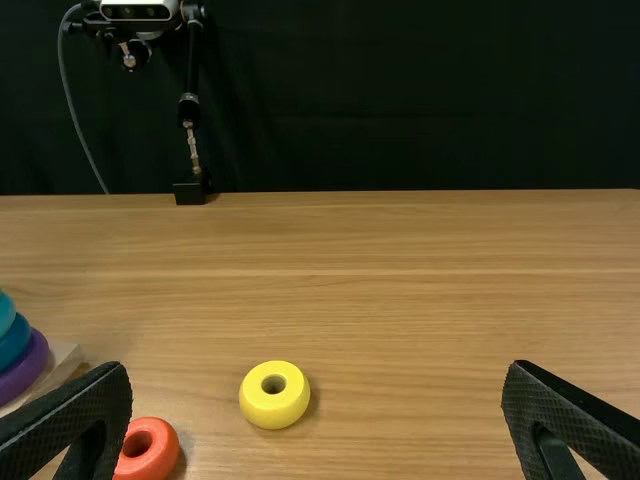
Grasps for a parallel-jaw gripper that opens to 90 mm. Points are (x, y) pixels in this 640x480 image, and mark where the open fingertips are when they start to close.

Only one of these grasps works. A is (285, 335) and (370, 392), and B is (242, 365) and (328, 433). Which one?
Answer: B

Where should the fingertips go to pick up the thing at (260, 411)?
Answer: [[226, 410], [325, 393]]

